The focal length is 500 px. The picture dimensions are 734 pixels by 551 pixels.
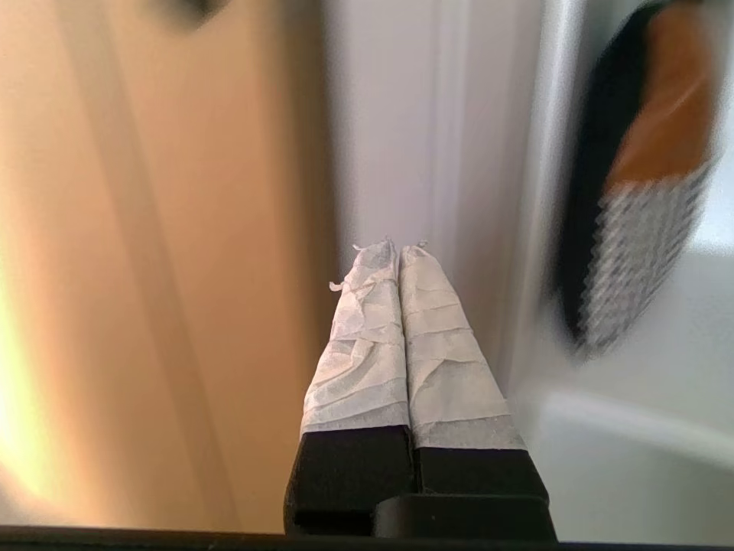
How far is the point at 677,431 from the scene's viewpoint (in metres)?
0.521

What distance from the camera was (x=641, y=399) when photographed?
1.847 ft

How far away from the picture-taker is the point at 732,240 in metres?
0.802

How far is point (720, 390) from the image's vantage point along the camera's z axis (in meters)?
0.570

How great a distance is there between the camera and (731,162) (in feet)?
2.397

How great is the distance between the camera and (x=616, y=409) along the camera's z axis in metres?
0.553

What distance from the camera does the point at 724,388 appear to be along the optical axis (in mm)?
575

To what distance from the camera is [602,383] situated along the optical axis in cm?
58.7

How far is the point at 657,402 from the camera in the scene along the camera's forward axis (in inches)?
22.04
